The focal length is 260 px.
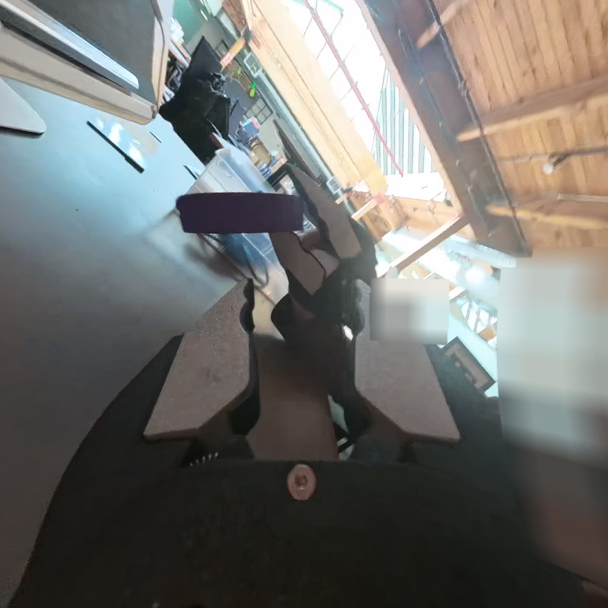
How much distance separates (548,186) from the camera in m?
3.257

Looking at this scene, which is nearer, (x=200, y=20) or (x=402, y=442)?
(x=402, y=442)

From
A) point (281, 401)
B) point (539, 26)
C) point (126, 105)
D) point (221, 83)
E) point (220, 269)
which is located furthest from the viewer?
point (539, 26)

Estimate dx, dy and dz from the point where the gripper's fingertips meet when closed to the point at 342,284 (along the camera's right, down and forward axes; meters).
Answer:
(0.039, -0.005, 0.104)

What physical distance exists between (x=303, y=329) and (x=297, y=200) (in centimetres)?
24.3

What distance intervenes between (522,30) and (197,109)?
3168 millimetres

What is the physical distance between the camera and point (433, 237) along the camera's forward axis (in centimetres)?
454.9

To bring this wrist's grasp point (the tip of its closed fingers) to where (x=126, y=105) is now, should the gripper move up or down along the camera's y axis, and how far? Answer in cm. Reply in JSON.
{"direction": "up", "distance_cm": 14.0}

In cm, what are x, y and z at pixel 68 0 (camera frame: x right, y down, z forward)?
(-13.9, -17.9, 15.1)

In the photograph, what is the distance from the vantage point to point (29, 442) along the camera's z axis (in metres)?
0.111

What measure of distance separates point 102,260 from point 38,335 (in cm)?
8.8

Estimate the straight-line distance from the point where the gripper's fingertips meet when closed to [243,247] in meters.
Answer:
0.286

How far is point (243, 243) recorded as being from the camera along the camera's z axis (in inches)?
16.01

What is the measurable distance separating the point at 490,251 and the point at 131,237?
4.769 metres

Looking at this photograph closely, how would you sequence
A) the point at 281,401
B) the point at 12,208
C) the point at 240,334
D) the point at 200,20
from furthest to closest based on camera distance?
the point at 200,20 → the point at 281,401 → the point at 12,208 → the point at 240,334

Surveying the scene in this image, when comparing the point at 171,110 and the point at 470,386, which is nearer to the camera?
the point at 470,386

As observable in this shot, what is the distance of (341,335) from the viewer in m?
0.398

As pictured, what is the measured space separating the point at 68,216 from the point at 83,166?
0.314 feet

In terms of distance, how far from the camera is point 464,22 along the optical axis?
2.840 m

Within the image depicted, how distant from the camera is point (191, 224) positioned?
177mm

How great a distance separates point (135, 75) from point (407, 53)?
181.30 inches

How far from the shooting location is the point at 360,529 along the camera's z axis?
4.4cm

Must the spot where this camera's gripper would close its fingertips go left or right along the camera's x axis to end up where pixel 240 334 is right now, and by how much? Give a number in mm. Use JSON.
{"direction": "left", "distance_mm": 23}

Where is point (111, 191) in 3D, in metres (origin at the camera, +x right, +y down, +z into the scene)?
(-0.206, -0.121, 0.273)

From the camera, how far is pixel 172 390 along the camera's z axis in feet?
0.238

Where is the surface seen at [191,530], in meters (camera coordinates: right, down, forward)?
(-0.019, 0.039, 0.044)

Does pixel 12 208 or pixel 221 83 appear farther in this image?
pixel 221 83
